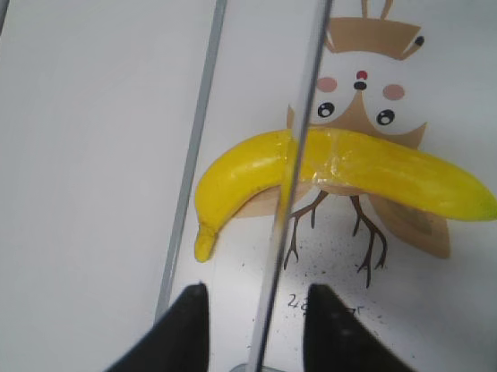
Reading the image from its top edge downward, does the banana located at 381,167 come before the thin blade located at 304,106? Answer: no
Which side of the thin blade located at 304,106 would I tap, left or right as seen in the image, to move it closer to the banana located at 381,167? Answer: left
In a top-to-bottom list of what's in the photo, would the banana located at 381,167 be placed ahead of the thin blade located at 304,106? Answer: no
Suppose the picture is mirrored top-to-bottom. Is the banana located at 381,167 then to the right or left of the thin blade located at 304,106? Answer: right
